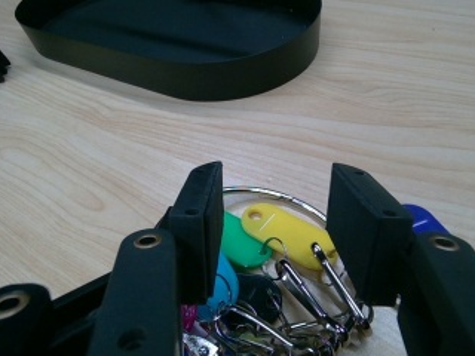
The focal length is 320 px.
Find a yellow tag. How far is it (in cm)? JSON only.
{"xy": [269, 221], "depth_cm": 15.1}
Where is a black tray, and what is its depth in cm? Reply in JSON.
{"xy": [196, 49], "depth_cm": 27.2}
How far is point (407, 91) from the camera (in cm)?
21.2
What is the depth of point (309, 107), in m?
0.211
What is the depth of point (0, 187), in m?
0.191
